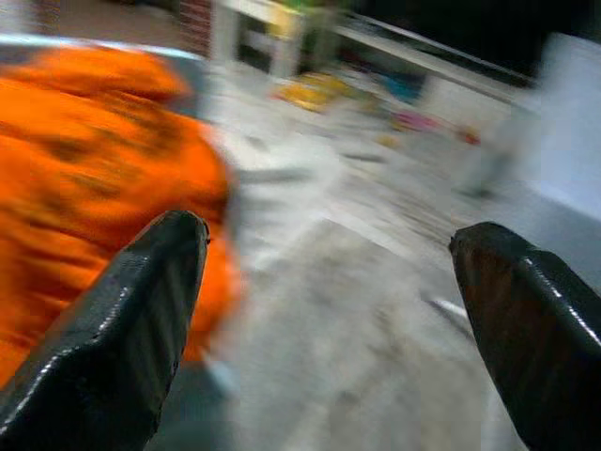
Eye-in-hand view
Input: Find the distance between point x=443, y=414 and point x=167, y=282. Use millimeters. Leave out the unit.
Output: 956
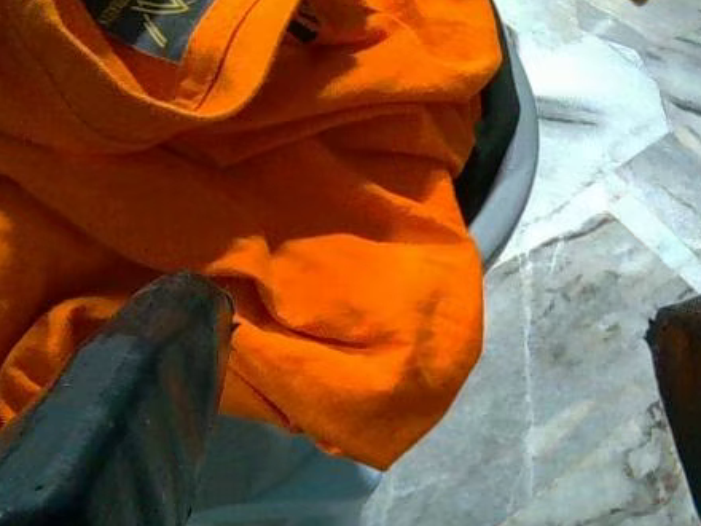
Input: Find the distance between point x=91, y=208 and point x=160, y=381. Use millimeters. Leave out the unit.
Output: 99
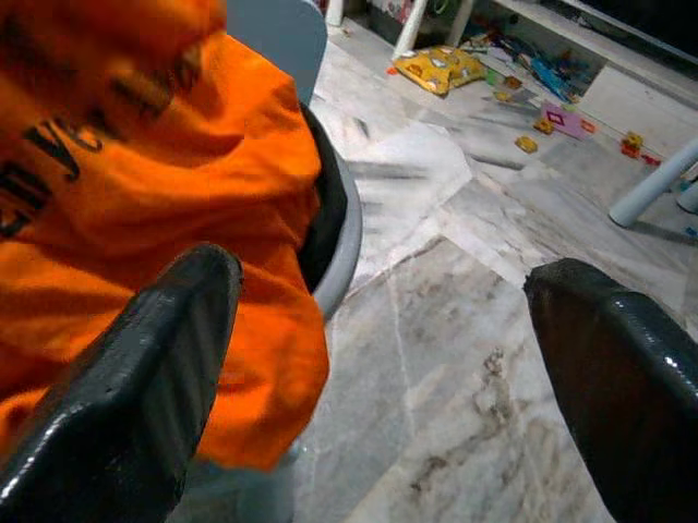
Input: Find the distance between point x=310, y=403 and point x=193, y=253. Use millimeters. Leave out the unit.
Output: 126
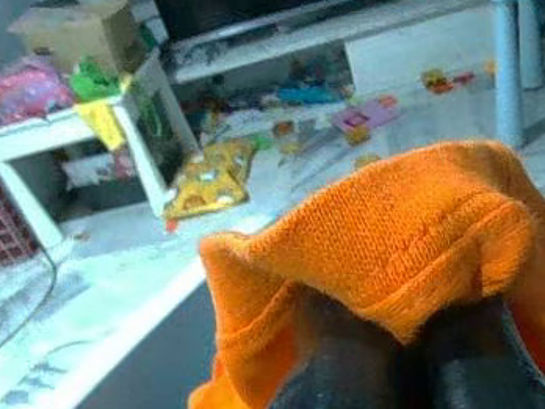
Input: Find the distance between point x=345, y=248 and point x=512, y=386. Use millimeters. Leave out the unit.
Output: 24
